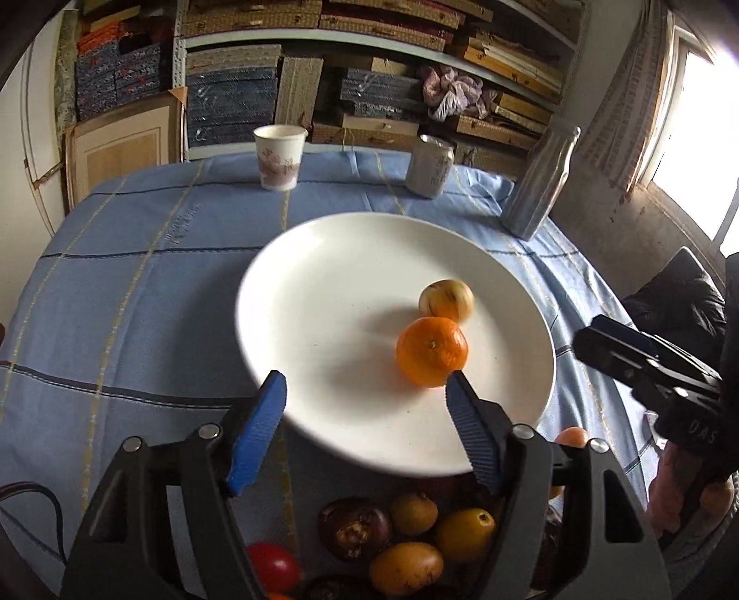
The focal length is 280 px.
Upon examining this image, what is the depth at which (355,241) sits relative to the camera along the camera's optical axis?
28.3cm

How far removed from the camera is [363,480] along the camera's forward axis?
0.155 metres

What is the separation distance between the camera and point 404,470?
0.403 ft

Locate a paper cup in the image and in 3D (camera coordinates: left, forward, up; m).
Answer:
(280,157), at (0.112, 0.326, 0.193)

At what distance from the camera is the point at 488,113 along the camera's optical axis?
39.84 inches

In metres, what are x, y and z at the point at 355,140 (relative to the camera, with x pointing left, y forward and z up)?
(0.041, 1.103, 0.723)

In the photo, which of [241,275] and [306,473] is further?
[241,275]

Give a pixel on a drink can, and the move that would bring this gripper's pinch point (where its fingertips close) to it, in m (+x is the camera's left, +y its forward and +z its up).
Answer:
(431, 166), offset (-0.099, 0.252, 0.240)

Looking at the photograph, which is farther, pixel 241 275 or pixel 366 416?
pixel 241 275

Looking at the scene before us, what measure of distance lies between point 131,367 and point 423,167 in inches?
17.15

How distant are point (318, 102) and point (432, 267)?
1.196 m

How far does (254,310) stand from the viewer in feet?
0.613

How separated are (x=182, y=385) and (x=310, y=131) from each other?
121.0cm

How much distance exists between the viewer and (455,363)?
17.2cm

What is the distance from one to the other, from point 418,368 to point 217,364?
0.144 m

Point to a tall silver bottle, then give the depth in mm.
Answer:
(543,185), 340 mm

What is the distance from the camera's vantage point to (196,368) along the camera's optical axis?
0.595 ft

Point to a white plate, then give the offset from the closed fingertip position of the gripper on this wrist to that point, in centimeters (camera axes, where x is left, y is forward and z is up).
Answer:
(324, 296), offset (3.4, 10.7, 4.2)

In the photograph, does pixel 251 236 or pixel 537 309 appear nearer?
pixel 537 309

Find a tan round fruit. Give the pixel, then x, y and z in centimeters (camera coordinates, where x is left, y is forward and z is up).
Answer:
[447,301], at (-6.2, 21.0, 0.2)

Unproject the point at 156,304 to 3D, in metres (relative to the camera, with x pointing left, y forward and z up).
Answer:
(0.189, 0.207, 0.000)

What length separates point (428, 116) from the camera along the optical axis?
1022mm
